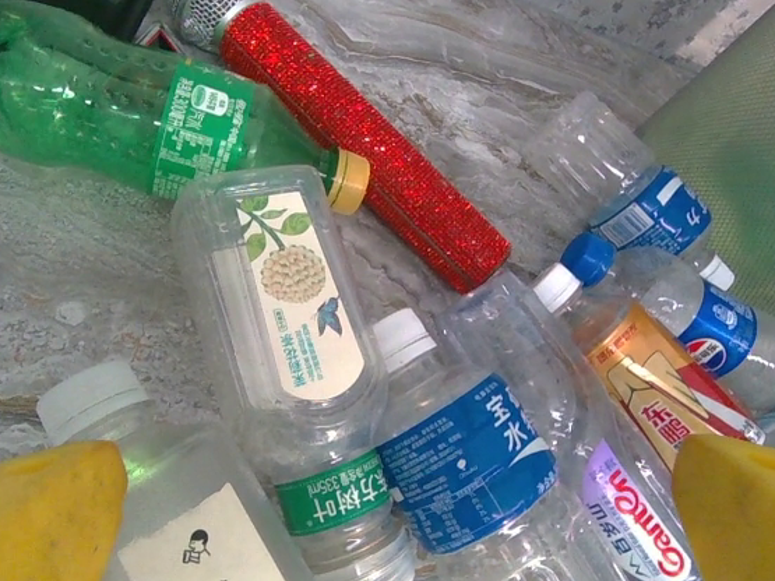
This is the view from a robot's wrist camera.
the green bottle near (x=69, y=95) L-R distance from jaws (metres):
0.121 left
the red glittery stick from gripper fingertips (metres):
0.202
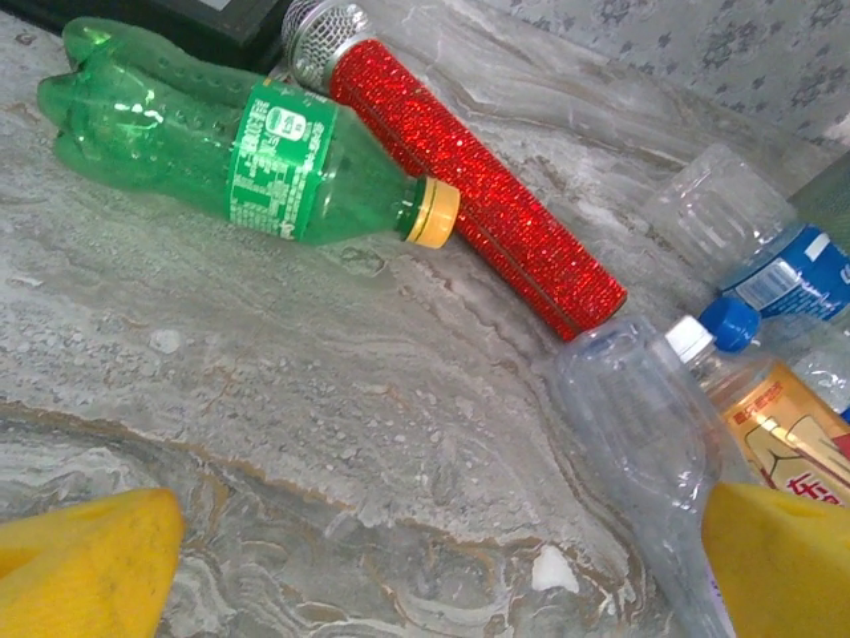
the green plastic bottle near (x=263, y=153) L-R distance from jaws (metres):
0.065 left
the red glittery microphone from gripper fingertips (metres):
0.244
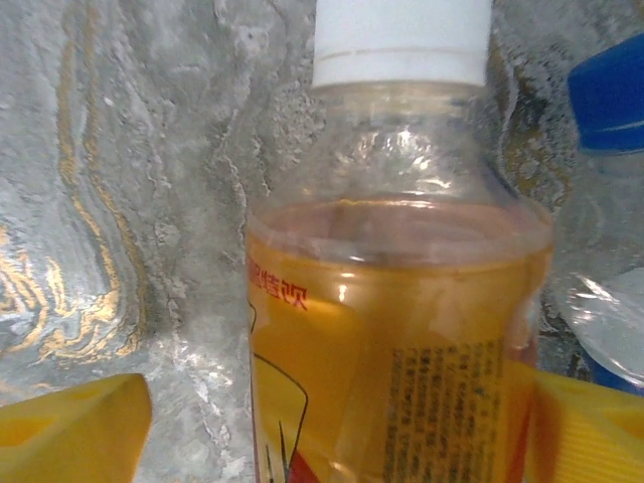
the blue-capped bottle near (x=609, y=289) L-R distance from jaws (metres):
0.063 right
